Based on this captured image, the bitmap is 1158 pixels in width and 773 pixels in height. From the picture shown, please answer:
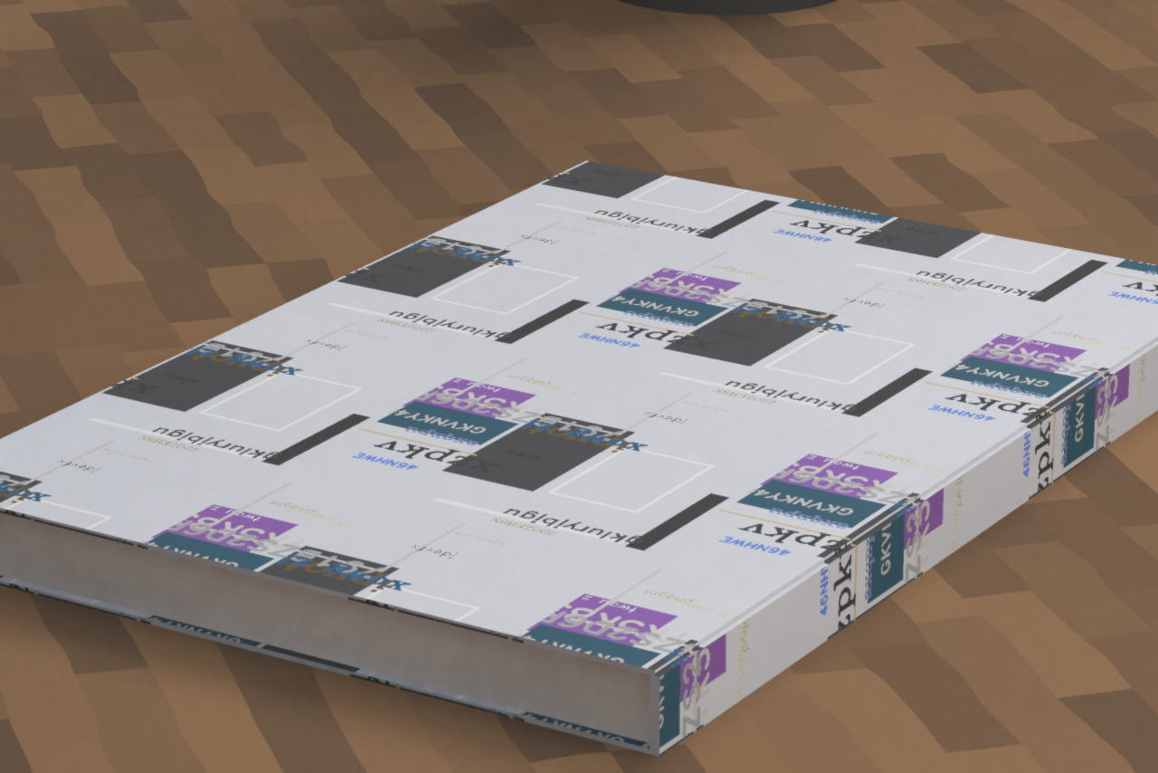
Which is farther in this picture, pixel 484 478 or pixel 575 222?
pixel 575 222

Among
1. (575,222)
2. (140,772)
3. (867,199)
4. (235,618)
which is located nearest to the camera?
(140,772)

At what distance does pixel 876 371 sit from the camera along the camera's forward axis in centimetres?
88.9

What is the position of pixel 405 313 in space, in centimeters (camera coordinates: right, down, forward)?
(-3.6, -1.5, 92.4)

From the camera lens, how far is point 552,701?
76.6 cm

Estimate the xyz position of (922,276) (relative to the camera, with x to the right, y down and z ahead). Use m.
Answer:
(0.074, -0.024, 0.946)

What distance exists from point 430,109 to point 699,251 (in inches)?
6.94

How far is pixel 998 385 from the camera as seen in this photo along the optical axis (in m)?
0.88

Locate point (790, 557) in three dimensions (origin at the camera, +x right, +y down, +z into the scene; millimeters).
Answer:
(38, 31, 797)

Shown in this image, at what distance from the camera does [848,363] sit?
894 millimetres

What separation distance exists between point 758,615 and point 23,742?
0.429 ft

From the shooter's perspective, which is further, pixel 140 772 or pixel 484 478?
pixel 484 478

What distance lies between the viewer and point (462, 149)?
108.9cm

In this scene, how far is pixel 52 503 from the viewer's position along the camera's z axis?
822mm

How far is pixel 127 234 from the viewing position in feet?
3.36

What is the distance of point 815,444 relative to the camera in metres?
0.85

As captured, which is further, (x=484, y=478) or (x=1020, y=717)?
(x=484, y=478)

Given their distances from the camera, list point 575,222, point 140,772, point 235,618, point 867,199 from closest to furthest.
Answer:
point 140,772 → point 235,618 → point 575,222 → point 867,199

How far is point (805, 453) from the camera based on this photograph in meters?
0.85

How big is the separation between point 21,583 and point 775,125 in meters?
0.34

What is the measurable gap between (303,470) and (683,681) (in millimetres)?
113

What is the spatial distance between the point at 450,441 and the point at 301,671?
0.262ft

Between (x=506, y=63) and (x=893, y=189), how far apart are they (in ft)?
0.48
